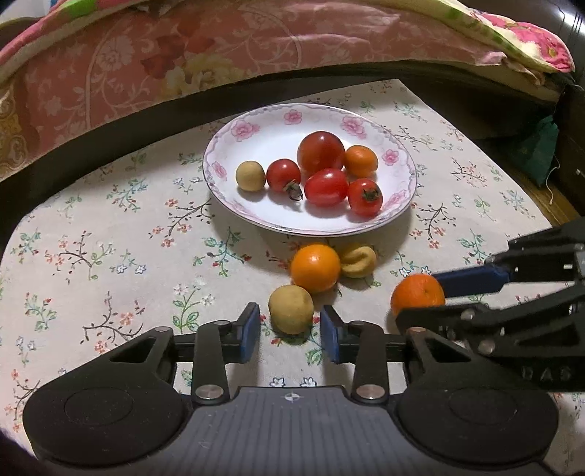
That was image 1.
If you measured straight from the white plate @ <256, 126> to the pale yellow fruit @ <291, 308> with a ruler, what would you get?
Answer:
Approximately 197 millimeters.
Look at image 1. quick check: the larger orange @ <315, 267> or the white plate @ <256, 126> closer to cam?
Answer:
The larger orange.
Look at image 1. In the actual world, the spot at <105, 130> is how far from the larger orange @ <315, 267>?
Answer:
Approximately 269 millimeters.
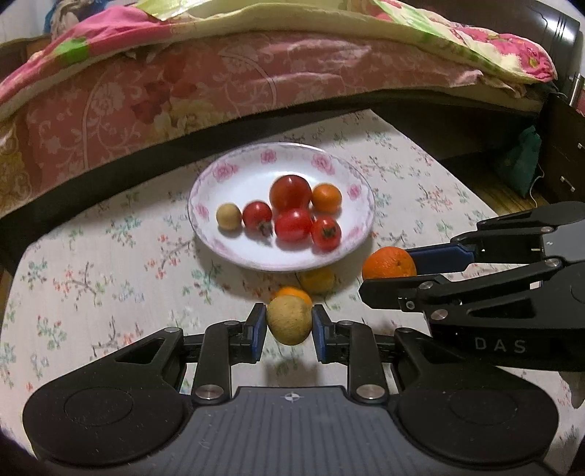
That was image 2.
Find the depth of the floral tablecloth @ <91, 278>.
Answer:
Approximately 223 millimeters.
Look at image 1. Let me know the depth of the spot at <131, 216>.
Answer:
Approximately 217 millimeters.
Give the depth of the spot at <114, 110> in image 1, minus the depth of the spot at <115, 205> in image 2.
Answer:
-69 millimeters.
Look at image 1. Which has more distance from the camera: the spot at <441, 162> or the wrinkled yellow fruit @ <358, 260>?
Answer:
The spot at <441, 162>.
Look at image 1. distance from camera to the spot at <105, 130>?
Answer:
Approximately 229 millimeters.
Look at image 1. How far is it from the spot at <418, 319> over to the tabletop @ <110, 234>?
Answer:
Approximately 244 millimeters.
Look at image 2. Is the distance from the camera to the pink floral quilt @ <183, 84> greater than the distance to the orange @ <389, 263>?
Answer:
Yep.
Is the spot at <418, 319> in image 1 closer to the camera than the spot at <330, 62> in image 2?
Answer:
Yep.
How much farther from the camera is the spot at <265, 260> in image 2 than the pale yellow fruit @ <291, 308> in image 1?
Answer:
85 millimeters.
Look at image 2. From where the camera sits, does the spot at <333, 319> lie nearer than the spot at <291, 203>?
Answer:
Yep.
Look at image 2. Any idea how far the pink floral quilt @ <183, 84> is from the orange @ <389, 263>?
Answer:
Approximately 290 millimeters.
